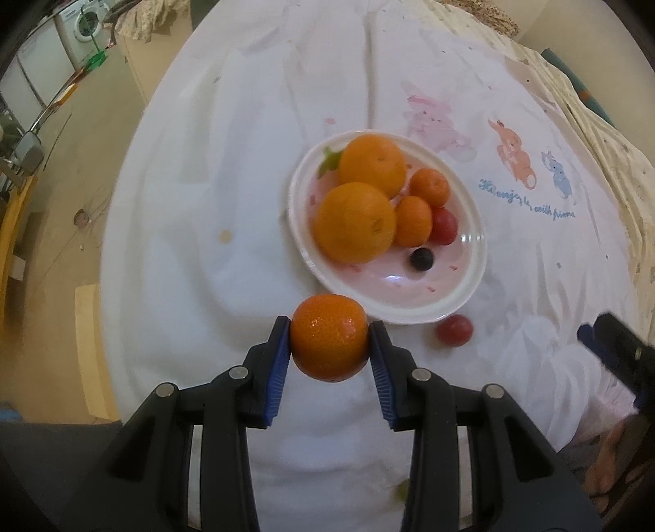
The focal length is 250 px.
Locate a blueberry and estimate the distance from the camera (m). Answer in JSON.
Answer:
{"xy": [421, 259], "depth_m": 0.216}

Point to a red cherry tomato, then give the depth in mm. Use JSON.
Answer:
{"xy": [444, 225], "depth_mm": 219}

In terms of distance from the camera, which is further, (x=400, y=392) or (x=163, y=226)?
(x=163, y=226)

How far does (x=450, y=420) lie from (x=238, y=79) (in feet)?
1.019

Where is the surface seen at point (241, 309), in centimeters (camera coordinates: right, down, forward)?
(-6.1, 3.3, 16.5)

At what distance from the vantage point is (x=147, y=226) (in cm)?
16.0

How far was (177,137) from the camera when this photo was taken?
7.37 inches

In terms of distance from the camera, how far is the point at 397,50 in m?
0.320

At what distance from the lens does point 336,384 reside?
173mm

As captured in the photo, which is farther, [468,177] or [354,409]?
[468,177]

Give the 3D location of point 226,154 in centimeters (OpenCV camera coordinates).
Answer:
(-8.5, -9.0, 18.4)

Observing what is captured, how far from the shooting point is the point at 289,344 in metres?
0.109

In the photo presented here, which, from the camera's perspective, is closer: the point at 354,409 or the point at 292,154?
the point at 354,409

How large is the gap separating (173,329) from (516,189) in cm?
43.5

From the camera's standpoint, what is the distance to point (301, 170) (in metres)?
0.205

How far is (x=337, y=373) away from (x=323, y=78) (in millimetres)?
326

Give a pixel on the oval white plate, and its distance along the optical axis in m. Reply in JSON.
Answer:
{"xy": [414, 311], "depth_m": 0.191}

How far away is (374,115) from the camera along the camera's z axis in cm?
26.4

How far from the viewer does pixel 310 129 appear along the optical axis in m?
0.234

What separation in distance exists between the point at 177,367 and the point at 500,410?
182mm

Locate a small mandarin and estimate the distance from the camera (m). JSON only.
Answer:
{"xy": [330, 336], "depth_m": 0.100}
